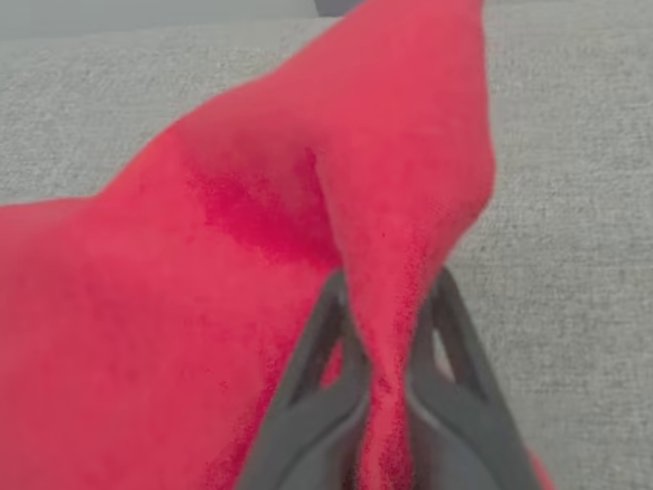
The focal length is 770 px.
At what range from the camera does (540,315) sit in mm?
181

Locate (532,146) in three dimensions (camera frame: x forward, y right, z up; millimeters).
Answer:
(216, 59, 28)

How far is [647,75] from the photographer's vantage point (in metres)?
0.226

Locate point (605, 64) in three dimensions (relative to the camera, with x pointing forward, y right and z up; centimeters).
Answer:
(23.3, 8.7, 5.7)

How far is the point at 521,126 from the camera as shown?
0.729ft

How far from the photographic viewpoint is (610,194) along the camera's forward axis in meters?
0.199

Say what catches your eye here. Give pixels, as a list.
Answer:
- red cloth (82, 408)

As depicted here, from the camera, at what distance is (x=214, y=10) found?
1.984ft

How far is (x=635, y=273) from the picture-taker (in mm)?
182

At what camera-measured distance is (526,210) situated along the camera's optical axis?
201 millimetres

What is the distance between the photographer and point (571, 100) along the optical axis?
225mm
